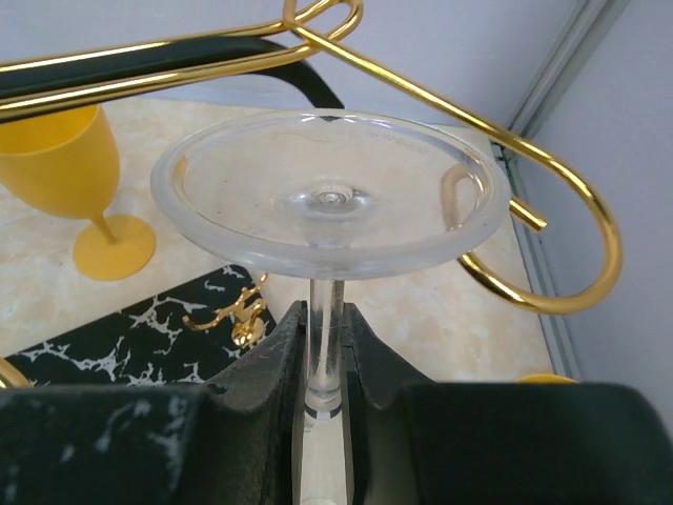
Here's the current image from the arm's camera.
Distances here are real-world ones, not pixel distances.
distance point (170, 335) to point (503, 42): 0.483 meters.
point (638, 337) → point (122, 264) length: 0.477 meters.
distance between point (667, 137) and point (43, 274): 0.568 meters.
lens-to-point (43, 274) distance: 0.373 meters.
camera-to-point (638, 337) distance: 0.366 meters.
